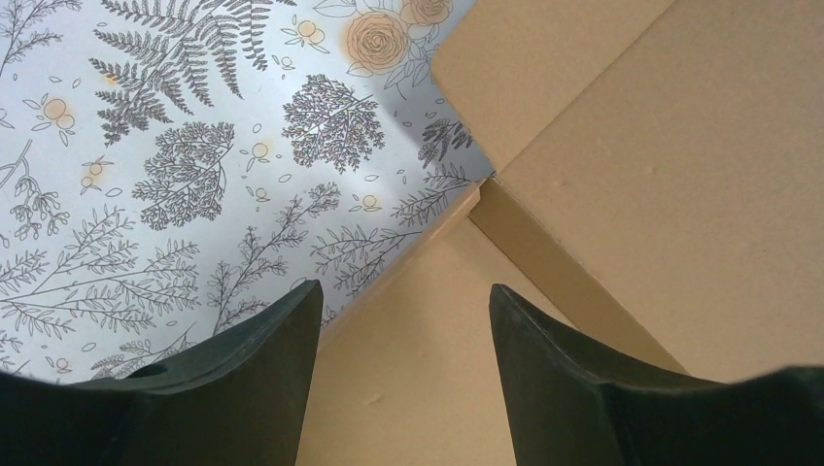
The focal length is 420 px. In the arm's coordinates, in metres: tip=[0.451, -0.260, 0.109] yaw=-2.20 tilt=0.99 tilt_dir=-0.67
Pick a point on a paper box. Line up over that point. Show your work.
Paper box: pixel (639, 104)
Going straight down, the gripper lands at: (399, 287)
Gap right in the picture ~ 0.095 m
Gap up in the picture ~ 0.077 m
Picture right, in the arm's axes = (cos(yaw), sin(yaw)) = (cos(-2.20), sin(-2.20)) = (-0.589, -0.808)
Picture up, in the arm's axes = (-sin(yaw), cos(yaw)) = (0.808, -0.589)
Move = gap right * picture right + gap up * picture up = 0.095 * (-0.589, -0.808) + 0.077 * (0.808, -0.589) = (0.006, -0.122) m
Target = tip + move = (0.451, -0.260) + (0.006, -0.122) = (0.457, -0.382) m
Distance to move = sqrt(0.006**2 + (-0.122)**2) = 0.122 m
Lined up already (within 0.02 m)? 0.122 >= 0.02, so no
